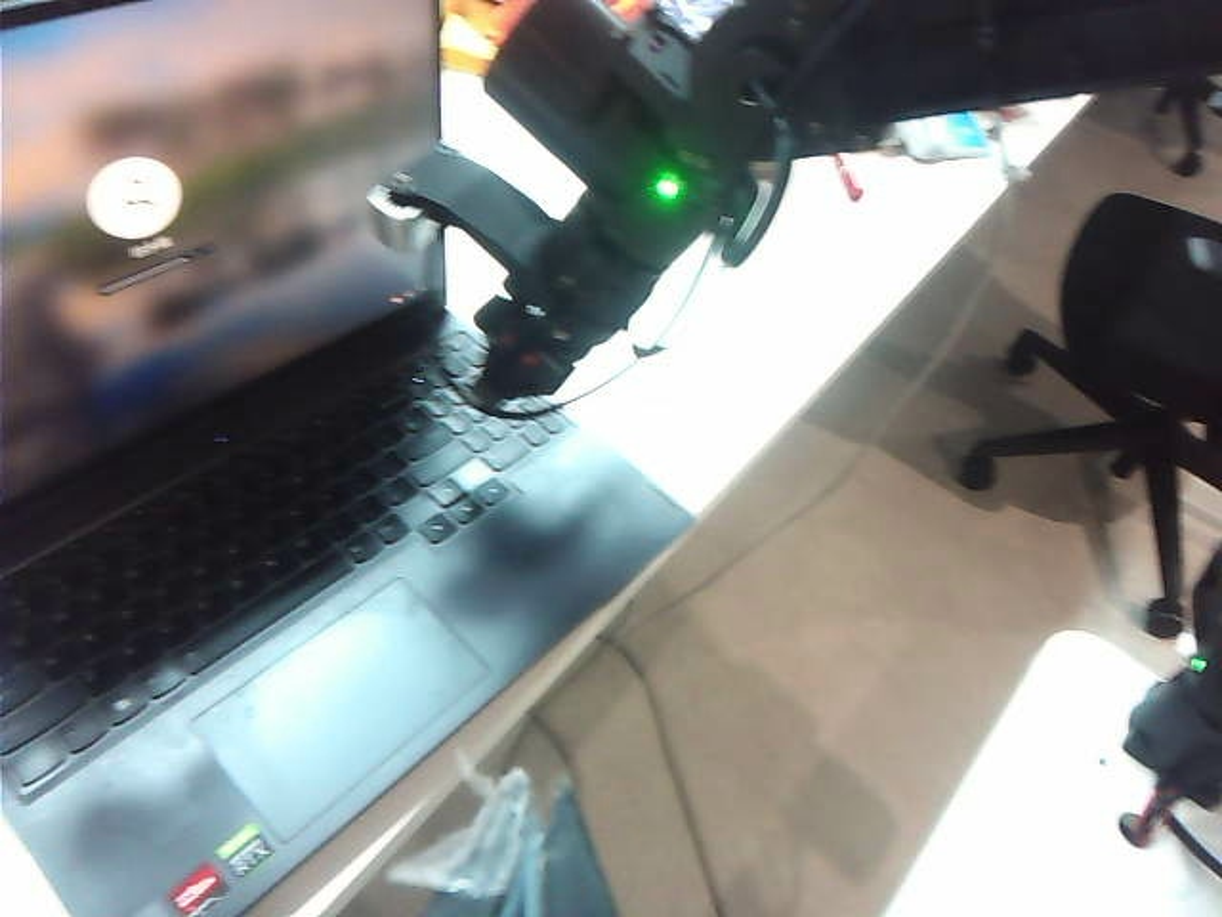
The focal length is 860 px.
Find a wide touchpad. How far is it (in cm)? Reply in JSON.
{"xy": [298, 736], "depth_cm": 41.3}
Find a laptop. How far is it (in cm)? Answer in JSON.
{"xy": [281, 558], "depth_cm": 46.9}
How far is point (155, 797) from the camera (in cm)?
38.5
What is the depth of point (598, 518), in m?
0.52
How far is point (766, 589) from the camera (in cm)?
142.5
